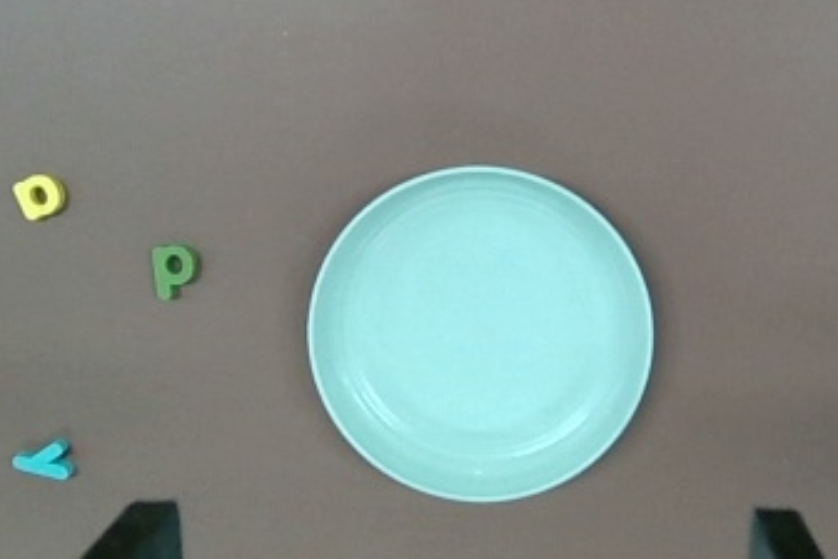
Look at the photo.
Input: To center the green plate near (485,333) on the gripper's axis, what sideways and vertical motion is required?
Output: left: 0.016 m; down: 0.079 m
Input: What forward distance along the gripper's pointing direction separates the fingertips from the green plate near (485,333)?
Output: approximately 0.404 m
